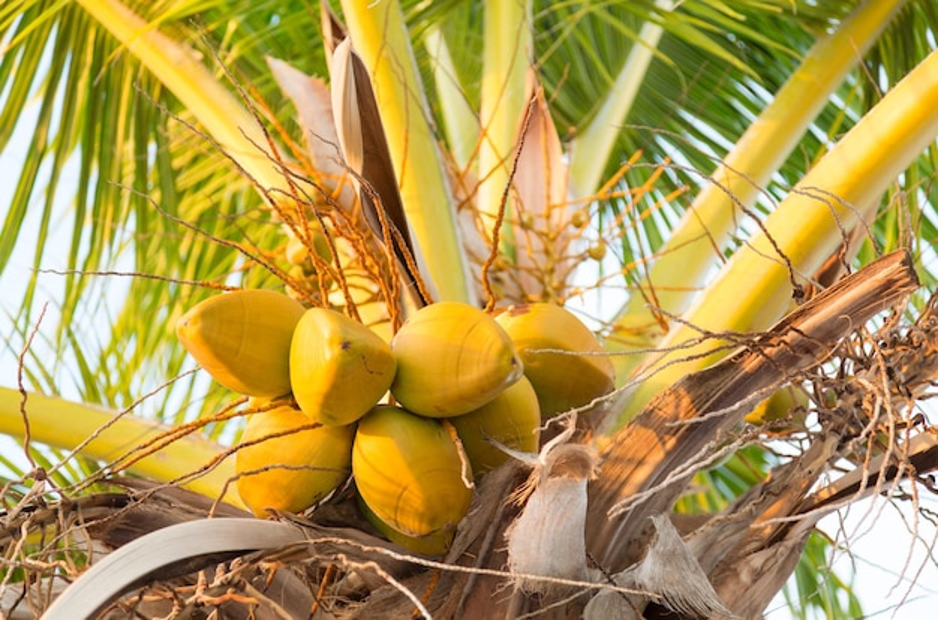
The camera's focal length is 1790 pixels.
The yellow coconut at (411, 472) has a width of 0.17 m.
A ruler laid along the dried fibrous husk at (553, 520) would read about 0.26 m.
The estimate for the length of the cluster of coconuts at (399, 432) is 0.64 m.
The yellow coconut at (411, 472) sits 2.77 m from the camera.
